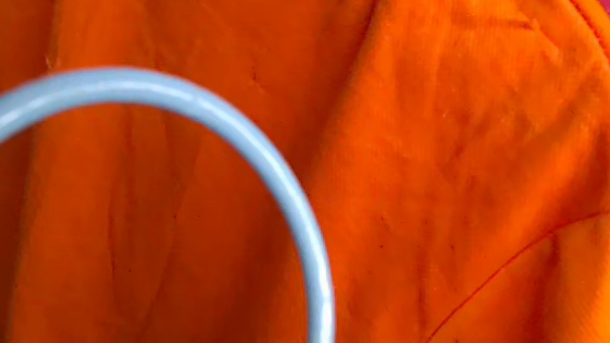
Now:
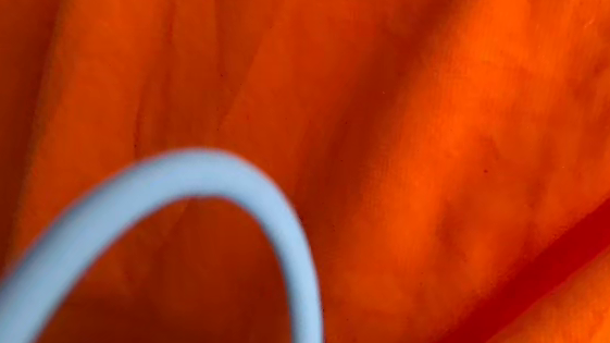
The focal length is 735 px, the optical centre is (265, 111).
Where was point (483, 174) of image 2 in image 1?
[386, 243]
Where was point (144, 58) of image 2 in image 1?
[108, 163]
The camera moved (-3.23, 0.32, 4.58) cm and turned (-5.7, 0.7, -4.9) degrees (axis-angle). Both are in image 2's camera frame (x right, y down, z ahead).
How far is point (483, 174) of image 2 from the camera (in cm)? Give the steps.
Same point in image 1: (386, 243)
Lens distortion: small, but non-square pixels can throw off triangulation
Depth by eye ≈ 24.7 cm
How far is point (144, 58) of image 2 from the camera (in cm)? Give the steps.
Same point in image 1: (108, 163)
Lens distortion: small
With the camera's turn undone = (108, 163) rotated by (5.7, -0.7, 4.9) degrees = (98, 76)
Shift in x = 98 - 144 = -46 px
Pixels from centre = 98 - 265 = -167 px
Depth = (focal length * move right - pixels from centre * move ahead) / shift = (735 * (-3.23) - (-167) * 4.58) / (-46) = (-2374.05 - (-764.86)) / (-46) = -1609.19 / (-46) = 35.0 cm
